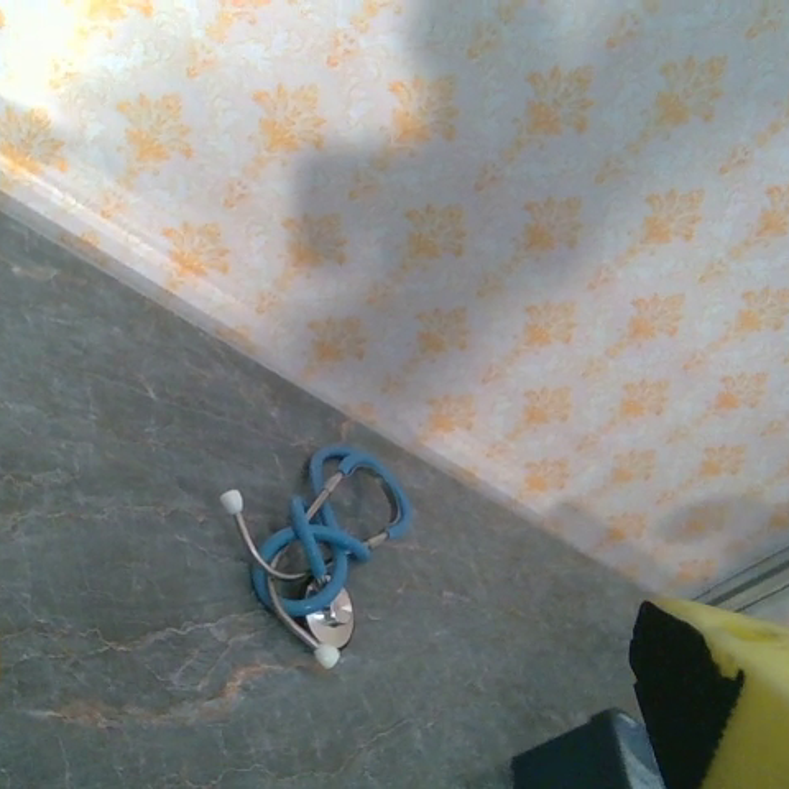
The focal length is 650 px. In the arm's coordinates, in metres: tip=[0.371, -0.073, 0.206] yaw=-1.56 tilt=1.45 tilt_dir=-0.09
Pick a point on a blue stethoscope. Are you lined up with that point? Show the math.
Blue stethoscope: pixel (314, 541)
Going straight down, the gripper lands: below the picture
Gap right in the picture ≈ 0.126 m
Gap up in the picture ≈ 0.202 m
Picture right, in the arm's axes = (cos(yaw), sin(yaw)) = (cos(-1.56), sin(-1.56)) = (0.011, -1.000)
Picture up, in the arm's axes = (-sin(yaw), cos(yaw)) = (1.000, 0.011)
Move = gap right * picture right + gap up * picture up = 0.126 * (0.011, -1.000) + 0.202 * (1.000, 0.011) = (0.203, -0.124) m
Target = tip + move = (0.371, -0.073) + (0.203, -0.124) = (0.574, -0.197) m
Length of the move = sqrt(0.203^2 + (-0.124)^2) = 0.238 m
Lined up (within 0.02 m)? 0.238 >= 0.02, so no
